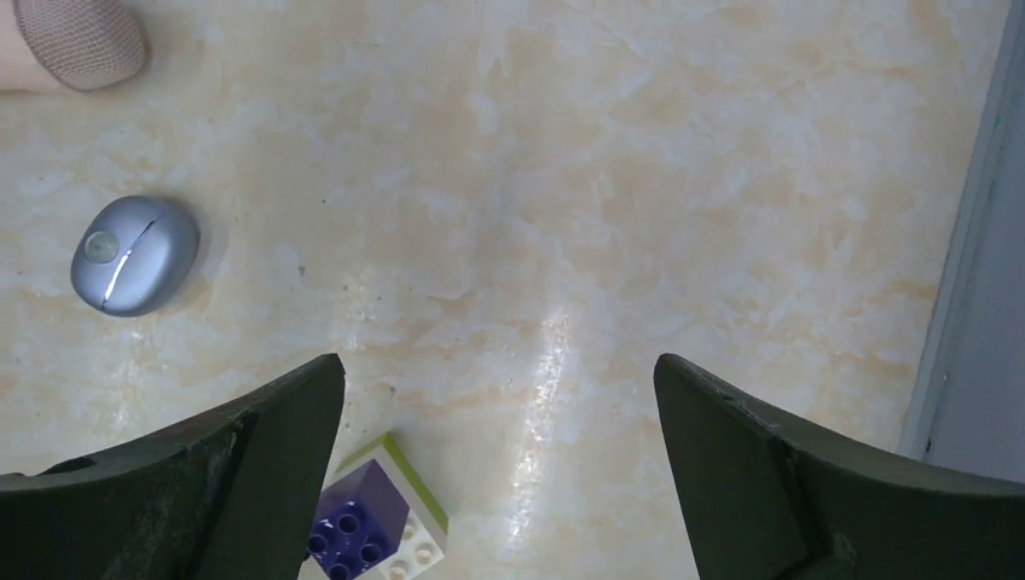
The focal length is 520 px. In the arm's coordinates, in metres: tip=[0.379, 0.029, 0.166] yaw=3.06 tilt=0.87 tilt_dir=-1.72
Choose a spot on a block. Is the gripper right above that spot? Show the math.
Block: at (360, 516)
Where the gripper would land: (481, 328)
Error right in the image ≈ -0.053 m
Error up in the image ≈ -0.075 m
Image right, in the arm's axes = (cos(yaw), sin(yaw)) = (cos(3.06), sin(3.06)) = (-0.997, 0.082)
Image up, in the arm's axes = (-sin(yaw), cos(yaw)) = (-0.082, -0.997)
Move = error right × image right + error up × image up = -0.053 × (-0.997, 0.082) + (-0.075) × (-0.082, -0.997) = (0.059, 0.070) m
Target = tip + move = (0.379, 0.029) + (0.059, 0.070) = (0.438, 0.099) m
Distance to move = √(0.059² + 0.070²) = 0.092 m
Lined up (within 0.02 m)? 0.092 ≥ 0.02, so no
